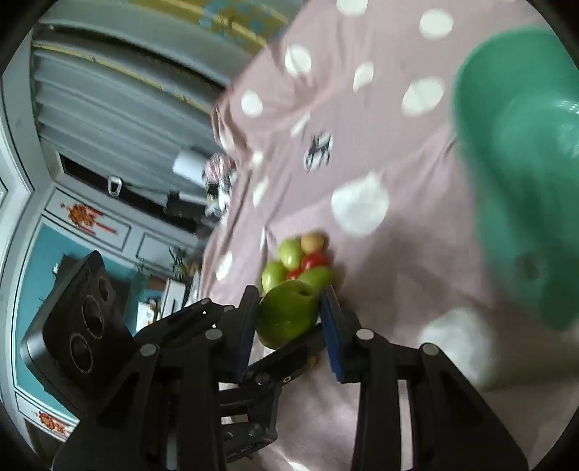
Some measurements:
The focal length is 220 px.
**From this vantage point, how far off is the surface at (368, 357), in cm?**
The camera is 6.7 centimetres from the surface at (368, 357).

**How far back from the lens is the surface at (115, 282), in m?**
Roughly 1.720 metres.

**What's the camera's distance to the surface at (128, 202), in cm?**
196.1 centimetres or so.

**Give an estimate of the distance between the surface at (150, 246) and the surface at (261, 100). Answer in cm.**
Around 222.1 centimetres, point to point.

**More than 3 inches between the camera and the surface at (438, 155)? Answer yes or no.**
Yes.

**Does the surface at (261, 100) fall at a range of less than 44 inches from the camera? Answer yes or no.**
Yes.

